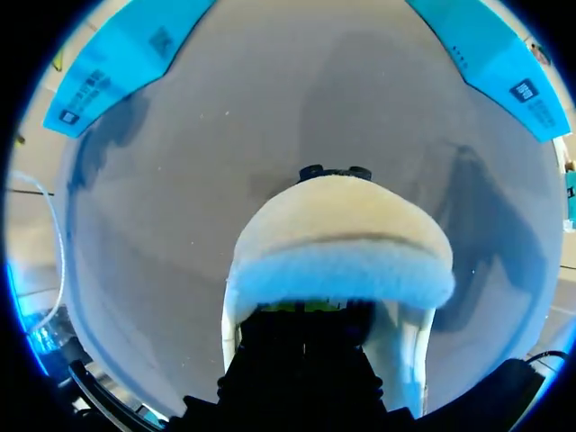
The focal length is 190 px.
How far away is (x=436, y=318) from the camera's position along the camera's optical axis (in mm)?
134

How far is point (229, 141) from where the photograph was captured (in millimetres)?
140

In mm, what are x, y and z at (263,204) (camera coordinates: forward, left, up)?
(139, 28, 12)

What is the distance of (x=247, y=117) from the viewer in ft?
0.46

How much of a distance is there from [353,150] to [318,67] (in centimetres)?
9.6

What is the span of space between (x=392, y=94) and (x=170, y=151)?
0.719 ft

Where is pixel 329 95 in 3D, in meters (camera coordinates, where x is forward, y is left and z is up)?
(0.137, -0.025, 0.109)

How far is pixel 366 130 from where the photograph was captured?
0.446 ft

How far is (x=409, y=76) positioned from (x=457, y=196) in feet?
0.45

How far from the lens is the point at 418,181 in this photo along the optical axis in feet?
0.44

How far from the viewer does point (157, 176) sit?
0.468ft

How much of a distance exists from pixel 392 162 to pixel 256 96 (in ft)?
0.43

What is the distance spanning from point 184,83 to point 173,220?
0.16 metres

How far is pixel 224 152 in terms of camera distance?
14.0cm

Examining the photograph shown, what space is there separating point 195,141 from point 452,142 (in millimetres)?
247

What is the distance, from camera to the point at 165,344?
144 millimetres

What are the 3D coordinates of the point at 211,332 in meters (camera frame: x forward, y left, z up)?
(0.142, 0.084, -0.104)

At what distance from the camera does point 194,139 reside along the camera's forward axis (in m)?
0.14
